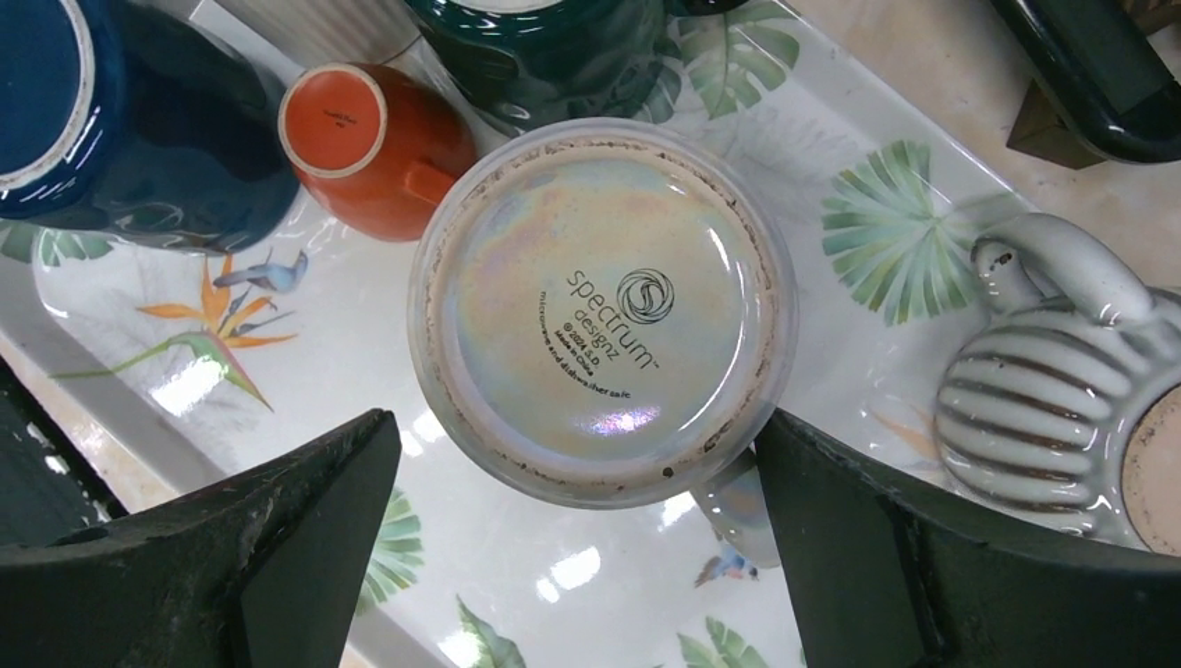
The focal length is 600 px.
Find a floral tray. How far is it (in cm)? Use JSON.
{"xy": [219, 355], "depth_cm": 26.2}
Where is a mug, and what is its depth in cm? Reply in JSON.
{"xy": [600, 320], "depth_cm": 12.9}
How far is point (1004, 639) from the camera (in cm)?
6.2
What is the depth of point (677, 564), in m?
0.25
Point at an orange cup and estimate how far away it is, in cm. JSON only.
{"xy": [379, 145], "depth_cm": 19.4}
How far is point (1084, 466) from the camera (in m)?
0.17
